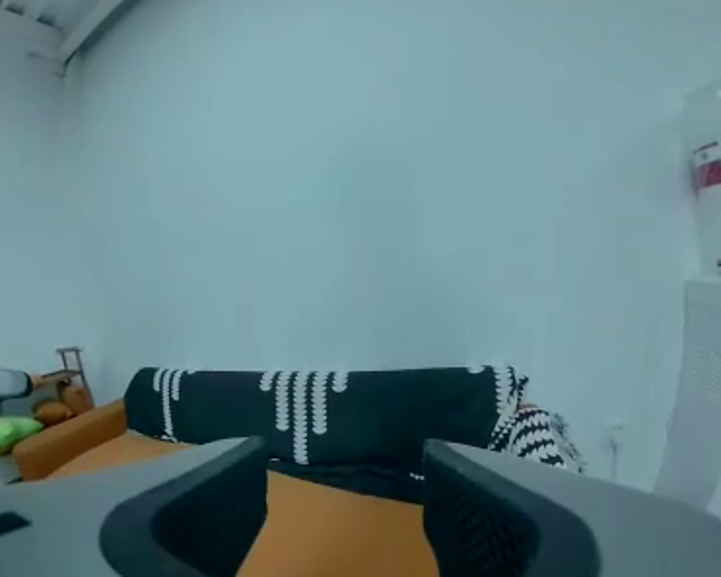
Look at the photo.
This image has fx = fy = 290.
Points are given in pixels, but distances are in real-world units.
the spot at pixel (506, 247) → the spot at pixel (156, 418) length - 1.437m.
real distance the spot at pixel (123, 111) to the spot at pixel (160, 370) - 1.304m.
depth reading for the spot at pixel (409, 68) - 0.765m.
